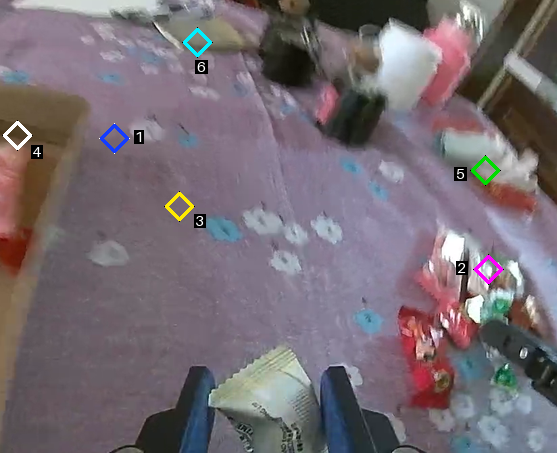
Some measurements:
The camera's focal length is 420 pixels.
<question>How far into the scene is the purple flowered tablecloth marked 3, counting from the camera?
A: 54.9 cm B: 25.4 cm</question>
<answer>B</answer>
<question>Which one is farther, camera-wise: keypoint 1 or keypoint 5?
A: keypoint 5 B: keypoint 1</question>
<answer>A</answer>
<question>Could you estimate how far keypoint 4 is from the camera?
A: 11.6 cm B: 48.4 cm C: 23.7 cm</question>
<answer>C</answer>
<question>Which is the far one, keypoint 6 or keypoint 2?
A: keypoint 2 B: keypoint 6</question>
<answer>B</answer>
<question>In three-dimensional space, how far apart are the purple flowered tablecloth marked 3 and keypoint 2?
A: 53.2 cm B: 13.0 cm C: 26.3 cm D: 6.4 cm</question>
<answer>C</answer>
